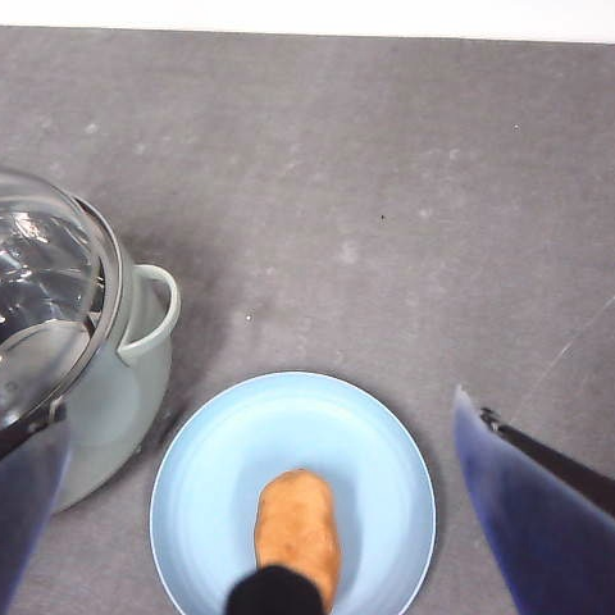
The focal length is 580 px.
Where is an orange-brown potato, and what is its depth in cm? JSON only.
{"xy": [296, 531], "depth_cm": 38.0}
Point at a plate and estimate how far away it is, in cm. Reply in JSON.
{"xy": [276, 423], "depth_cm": 43.3}
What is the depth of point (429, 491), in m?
0.39
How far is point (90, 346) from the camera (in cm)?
33.1
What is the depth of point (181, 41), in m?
0.73
